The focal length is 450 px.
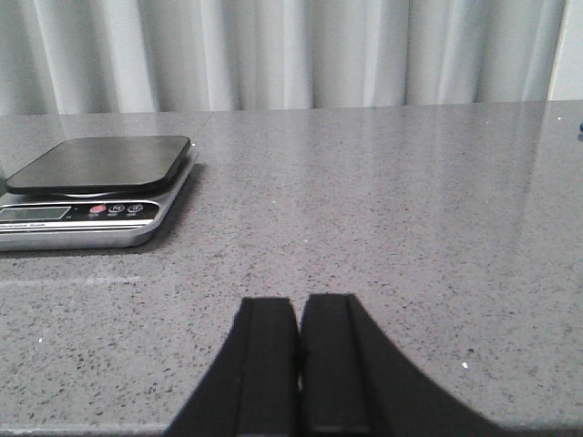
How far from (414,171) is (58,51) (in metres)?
0.616

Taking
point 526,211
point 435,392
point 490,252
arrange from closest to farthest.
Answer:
point 435,392 < point 490,252 < point 526,211

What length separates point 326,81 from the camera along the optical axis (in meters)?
0.766

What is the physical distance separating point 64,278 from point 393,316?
21.9 centimetres

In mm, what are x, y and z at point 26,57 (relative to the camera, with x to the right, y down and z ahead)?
(-444, -255, 767)

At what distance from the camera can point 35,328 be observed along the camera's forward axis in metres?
0.261

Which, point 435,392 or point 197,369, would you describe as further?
point 197,369

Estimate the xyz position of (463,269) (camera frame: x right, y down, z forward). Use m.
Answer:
(0.117, 0.042, 0.303)

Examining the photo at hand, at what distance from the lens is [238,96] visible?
77.9cm

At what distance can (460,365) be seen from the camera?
22.5 cm

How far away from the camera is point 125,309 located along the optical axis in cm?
27.4

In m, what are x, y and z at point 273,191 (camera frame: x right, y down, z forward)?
(-0.015, -0.016, 0.437)

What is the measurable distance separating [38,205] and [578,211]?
445 millimetres

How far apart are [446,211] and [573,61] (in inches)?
20.75

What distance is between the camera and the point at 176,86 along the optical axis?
77.7 centimetres

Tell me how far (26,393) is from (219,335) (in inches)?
3.75

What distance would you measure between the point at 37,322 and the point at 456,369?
0.234 meters

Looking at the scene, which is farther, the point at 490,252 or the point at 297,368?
the point at 490,252

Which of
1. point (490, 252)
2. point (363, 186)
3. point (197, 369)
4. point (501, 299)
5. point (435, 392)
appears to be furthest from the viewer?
point (363, 186)

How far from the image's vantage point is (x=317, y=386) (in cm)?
7.8

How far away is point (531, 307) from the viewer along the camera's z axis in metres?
0.265

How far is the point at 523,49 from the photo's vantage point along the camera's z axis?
0.734 meters

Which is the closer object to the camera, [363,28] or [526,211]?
[526,211]
